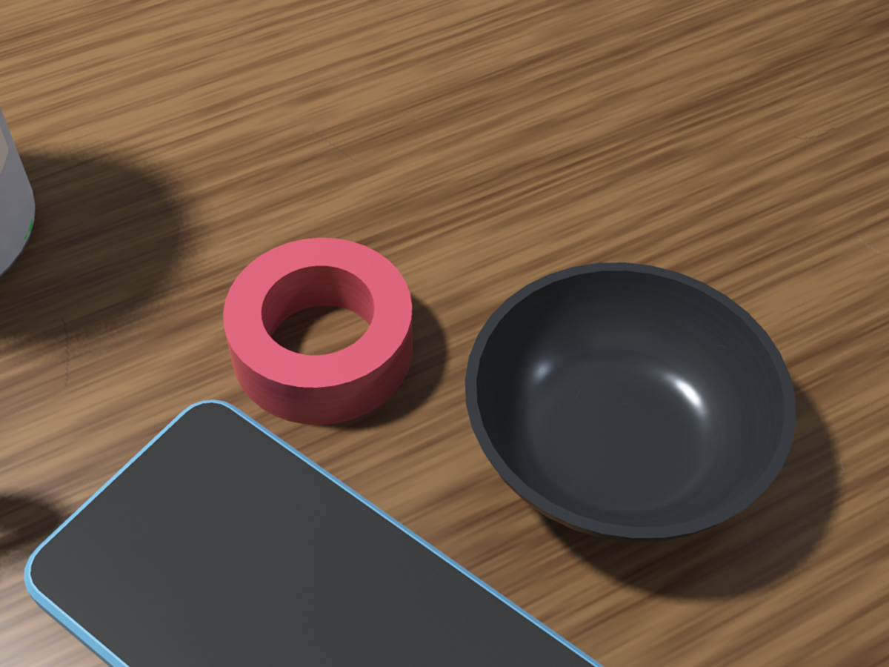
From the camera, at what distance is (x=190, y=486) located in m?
0.326

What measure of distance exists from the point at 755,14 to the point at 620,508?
0.219 meters

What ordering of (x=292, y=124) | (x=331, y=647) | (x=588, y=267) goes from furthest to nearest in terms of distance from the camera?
(x=292, y=124), (x=588, y=267), (x=331, y=647)

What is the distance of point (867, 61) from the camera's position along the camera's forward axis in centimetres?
44.0

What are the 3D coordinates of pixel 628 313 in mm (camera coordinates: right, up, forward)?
(53, 6, 353)

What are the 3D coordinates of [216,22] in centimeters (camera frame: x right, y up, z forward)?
(-8.3, 11.3, 45.0)

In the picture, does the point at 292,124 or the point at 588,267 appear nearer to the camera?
the point at 588,267

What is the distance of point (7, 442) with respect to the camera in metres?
0.344

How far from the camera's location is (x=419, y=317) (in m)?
0.370

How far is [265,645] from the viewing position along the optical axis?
300mm

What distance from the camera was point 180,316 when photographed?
0.370 meters

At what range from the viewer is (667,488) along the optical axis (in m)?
0.332

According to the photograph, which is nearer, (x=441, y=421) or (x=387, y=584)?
(x=387, y=584)

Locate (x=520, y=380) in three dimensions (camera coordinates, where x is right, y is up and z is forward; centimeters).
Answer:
(2.1, -1.3, 34.5)

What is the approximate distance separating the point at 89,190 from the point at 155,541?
136 mm

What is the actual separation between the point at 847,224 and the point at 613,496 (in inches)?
5.18

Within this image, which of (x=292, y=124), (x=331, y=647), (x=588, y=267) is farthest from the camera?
(x=292, y=124)

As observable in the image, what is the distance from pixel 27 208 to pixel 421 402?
0.138m

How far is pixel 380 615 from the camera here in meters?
0.305

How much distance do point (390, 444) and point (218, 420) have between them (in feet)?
0.157

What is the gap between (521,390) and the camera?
34.4 cm

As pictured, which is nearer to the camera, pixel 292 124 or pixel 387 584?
pixel 387 584

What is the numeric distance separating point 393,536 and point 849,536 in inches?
4.78
